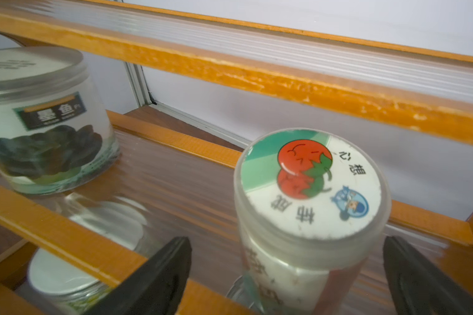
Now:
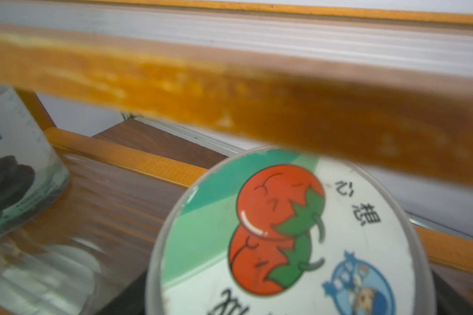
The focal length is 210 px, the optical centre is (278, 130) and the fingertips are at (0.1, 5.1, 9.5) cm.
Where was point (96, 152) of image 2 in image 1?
[139, 130]
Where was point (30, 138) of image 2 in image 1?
[100, 113]
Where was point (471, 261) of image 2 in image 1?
[434, 226]
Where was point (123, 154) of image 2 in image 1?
[162, 133]
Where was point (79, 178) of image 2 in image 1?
[125, 150]
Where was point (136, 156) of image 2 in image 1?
[172, 135]
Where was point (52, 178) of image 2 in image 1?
[111, 146]
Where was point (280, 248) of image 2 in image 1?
[306, 181]
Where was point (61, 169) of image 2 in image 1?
[115, 140]
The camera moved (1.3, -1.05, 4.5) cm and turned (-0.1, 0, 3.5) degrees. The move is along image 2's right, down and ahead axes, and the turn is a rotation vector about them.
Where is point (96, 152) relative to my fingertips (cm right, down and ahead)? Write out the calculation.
Same point in image 1: (139, 130)
Lens distortion: small
With the camera's turn undone = (139, 130) rotated by (0.1, 0, -3.5) degrees = (139, 138)
Shift in x = 139 - 96 = 43 px
Pixels from centre = 139 - 278 = -139 px
Depth = (focal length × move right - pixels from centre × move ahead) / shift = (210 × 1.3 - (-139) × 4.5) / 43 = (273 - (-625.5)) / 43 = 898.5 / 43 = 20.9 cm
Right of the camera ≈ -18.4 cm
Down from the camera ≈ 2.1 cm
From the fingertips = (right, down, depth) - fingertips = (-18.4, 2.1, 20.9) - (0.1, 5.1, 9.5) = (-18.5, -3.0, 11.4) cm
Between the fingers? no
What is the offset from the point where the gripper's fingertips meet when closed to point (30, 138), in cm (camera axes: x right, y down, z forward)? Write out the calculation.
Same point in image 1: (100, 113)
Lens distortion: small
With the camera's turn undone = (100, 113) rotated by (0.1, 0, -3.5) degrees = (99, 124)
Shift in x = 99 - 30 = 69 px
Pixels from centre = 99 - 278 = -179 px
Depth = (focal length × move right - pixels from centre × move ahead) / shift = (210 × 1.3 - (-179) × 4.5) / 69 = (273 - (-805.5)) / 69 = 1078.5 / 69 = 15.6 cm
Right of the camera ≈ -18.6 cm
Down from the camera ≈ 0.6 cm
From the fingertips = (right, down, depth) - fingertips = (-18.6, 0.6, 15.6) - (0.1, 5.1, 9.5) = (-18.7, -4.5, 6.1) cm
Between the fingers? no
